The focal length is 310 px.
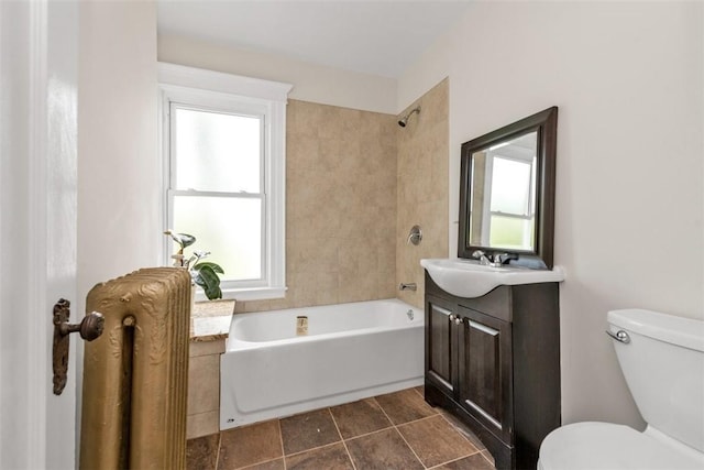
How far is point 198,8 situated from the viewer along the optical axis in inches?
81.0

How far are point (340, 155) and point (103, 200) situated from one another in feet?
6.91

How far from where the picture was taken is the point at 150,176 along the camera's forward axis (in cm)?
152

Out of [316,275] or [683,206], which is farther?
[316,275]

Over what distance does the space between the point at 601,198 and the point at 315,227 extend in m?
2.00

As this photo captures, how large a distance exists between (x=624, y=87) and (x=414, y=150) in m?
1.61

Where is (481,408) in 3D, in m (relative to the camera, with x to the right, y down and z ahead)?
(0.64, 0.87, 1.52)

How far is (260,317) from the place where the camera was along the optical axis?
8.27 feet

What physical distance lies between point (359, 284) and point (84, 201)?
2.32 m

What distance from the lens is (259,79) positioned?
2500mm

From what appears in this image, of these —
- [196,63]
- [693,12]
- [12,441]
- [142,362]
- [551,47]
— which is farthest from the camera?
[196,63]

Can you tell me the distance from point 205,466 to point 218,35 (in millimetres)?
2805

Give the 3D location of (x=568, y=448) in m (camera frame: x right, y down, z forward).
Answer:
(0.73, 0.72, 1.03)

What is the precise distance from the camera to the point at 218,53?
8.02ft

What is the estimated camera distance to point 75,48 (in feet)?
1.79

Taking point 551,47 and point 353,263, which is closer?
point 551,47

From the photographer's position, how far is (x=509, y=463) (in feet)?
4.43

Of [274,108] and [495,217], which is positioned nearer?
[495,217]

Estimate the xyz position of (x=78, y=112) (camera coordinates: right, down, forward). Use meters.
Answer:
(-0.66, -0.29, 0.74)

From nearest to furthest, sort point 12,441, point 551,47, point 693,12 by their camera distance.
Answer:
point 12,441, point 693,12, point 551,47

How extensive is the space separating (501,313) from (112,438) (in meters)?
1.41

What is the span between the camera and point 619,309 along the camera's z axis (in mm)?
1203

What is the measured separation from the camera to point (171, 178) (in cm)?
239
